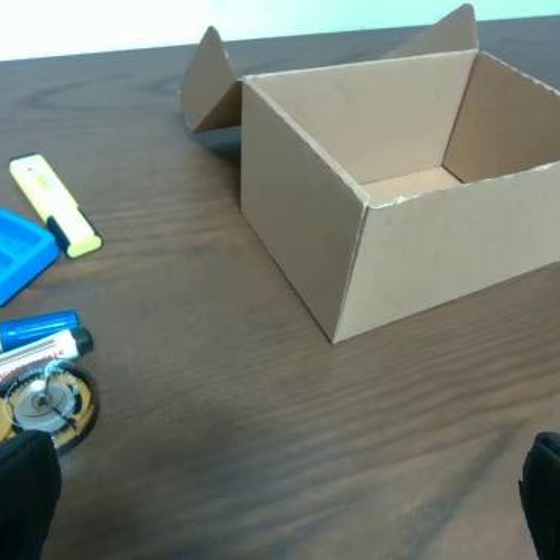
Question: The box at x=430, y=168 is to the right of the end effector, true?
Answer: yes

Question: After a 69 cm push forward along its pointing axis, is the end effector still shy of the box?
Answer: no

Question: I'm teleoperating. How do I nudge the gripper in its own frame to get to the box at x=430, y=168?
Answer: 12.2 cm right, 3.2 cm down, 35.8 cm forward

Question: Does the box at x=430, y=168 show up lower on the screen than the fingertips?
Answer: no

